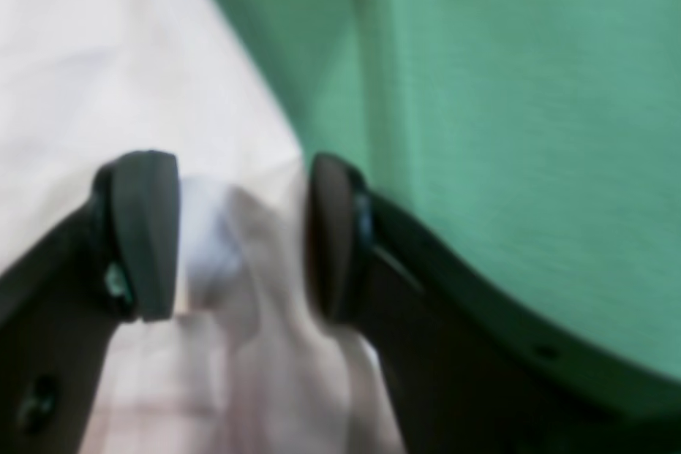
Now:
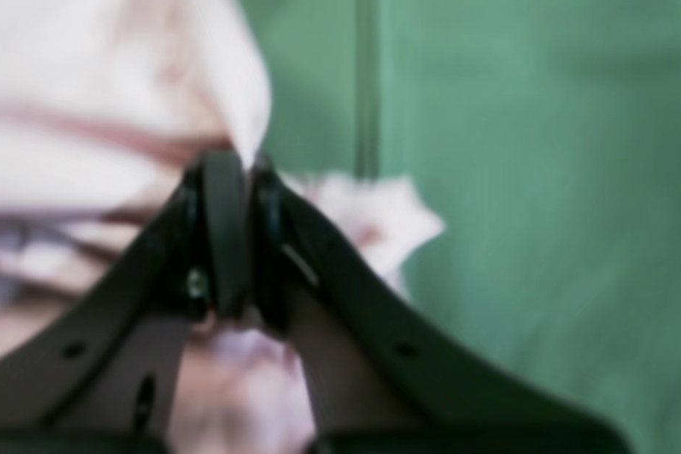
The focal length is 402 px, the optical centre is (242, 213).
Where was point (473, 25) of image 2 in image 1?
[543, 279]
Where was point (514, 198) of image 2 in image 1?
out of view
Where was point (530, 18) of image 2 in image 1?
[631, 259]
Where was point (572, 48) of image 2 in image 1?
out of view
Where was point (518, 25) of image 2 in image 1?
[612, 276]
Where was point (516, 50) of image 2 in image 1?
[612, 326]
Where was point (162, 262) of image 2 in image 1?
on the gripper
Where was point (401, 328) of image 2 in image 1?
on the gripper
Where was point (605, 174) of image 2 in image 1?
out of view
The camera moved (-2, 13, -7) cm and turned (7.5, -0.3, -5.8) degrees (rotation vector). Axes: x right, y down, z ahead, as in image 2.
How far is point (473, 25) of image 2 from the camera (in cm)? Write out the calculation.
In image 1: (543, 279)
Lens distortion: small
Corrected for the turn = (543, 279) rotated by (-7.5, 0.3, 5.8) degrees = (546, 367)
Shift in y = 367 − 25 = 342 px
Pixels from centre = 367 − 213 = 154 px
Depth = (focal length × move down − pixels from centre × move ahead) ÷ shift = (402 × 13 − 154 × (-7)) ÷ 342 = (5226 − (-1078)) ÷ 342 = 6304 ÷ 342 = 18.4 cm
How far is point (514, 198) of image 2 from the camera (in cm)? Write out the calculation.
In image 1: out of view, so can't triangulate
Depth ≈ 15.2 cm
